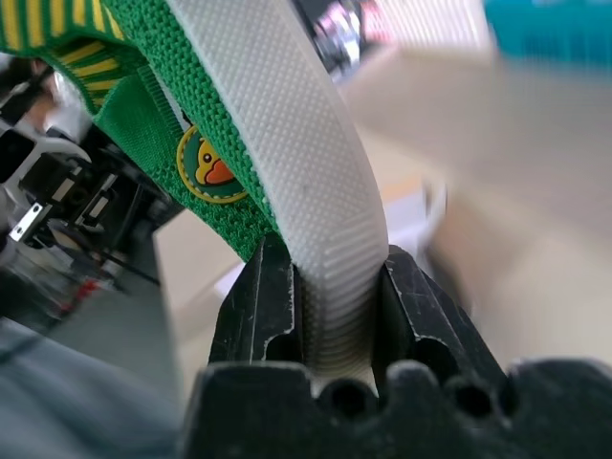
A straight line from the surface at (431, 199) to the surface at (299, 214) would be 0.314 meters long.
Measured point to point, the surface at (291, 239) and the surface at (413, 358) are 0.030 meters apart.
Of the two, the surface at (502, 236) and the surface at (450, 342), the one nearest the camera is the surface at (450, 342).
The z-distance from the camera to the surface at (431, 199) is 0.357 meters.
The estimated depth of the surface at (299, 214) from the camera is 0.070 meters.
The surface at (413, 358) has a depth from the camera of 0.064 meters.
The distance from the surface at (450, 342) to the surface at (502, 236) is 0.268 meters.
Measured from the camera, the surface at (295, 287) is 0.067 meters away.
